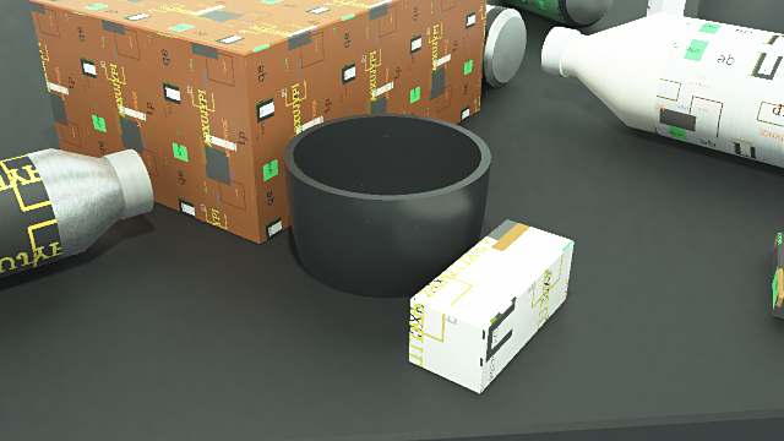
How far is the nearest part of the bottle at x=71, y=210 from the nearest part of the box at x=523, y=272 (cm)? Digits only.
14.5

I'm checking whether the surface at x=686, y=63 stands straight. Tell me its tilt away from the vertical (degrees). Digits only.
33

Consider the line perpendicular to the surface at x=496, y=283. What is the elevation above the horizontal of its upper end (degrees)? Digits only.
90

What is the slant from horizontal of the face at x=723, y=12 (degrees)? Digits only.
88

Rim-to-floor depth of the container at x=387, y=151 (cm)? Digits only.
4.5

